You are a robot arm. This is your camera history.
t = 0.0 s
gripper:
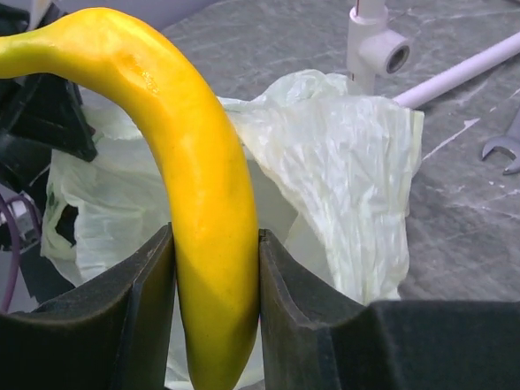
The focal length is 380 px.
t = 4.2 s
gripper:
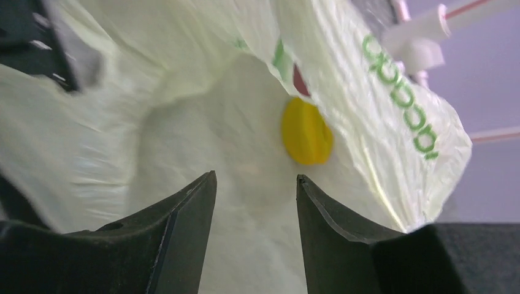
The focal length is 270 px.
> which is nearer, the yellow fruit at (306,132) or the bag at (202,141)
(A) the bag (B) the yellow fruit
A
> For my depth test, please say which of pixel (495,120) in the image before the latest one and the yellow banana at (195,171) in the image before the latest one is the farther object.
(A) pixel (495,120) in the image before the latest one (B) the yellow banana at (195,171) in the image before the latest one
A
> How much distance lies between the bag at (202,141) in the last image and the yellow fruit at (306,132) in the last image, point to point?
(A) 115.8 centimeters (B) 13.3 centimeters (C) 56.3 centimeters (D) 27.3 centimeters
B
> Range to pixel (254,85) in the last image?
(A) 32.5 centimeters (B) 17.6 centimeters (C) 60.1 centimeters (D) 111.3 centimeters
A
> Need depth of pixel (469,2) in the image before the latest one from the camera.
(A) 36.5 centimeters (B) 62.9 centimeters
B
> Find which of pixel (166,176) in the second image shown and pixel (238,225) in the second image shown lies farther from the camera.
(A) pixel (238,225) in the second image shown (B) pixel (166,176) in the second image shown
A
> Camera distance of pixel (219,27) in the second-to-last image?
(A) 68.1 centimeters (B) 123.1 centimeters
A
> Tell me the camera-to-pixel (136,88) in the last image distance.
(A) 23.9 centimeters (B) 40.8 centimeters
A
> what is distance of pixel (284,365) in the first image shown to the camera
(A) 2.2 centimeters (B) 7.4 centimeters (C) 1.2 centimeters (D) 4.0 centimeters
B
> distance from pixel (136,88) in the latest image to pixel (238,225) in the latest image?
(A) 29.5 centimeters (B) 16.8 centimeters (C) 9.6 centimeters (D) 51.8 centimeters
B
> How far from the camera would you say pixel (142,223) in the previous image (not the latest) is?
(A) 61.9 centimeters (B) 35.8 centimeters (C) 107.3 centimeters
B
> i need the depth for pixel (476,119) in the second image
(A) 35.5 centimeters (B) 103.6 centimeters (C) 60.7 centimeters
C
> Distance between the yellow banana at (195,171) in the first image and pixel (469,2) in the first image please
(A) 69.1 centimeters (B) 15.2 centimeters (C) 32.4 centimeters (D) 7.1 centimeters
A
